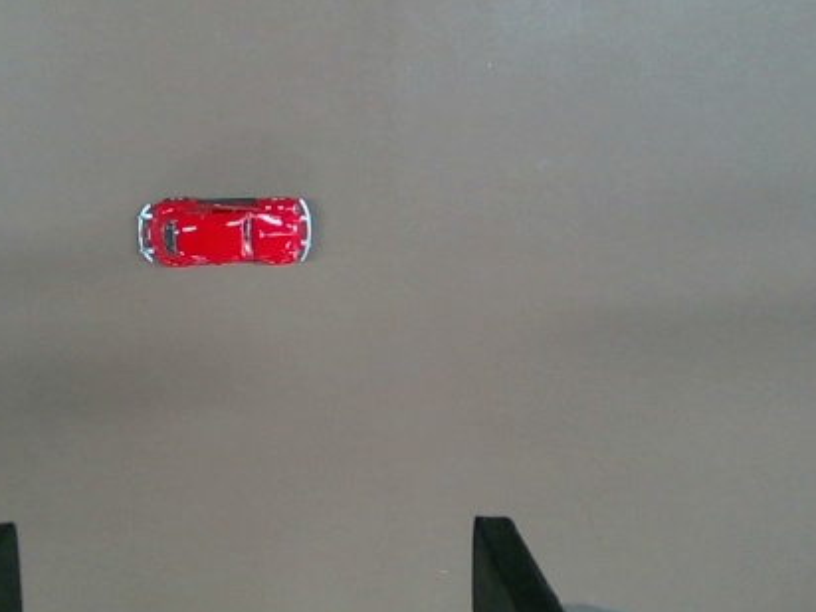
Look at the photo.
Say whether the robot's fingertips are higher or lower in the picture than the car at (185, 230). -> Lower
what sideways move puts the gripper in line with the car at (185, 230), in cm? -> Left 6.6 centimetres
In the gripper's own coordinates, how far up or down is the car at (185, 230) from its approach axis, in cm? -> Up 4.1 centimetres
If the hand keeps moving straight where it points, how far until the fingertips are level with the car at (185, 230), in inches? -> 13.8 inches
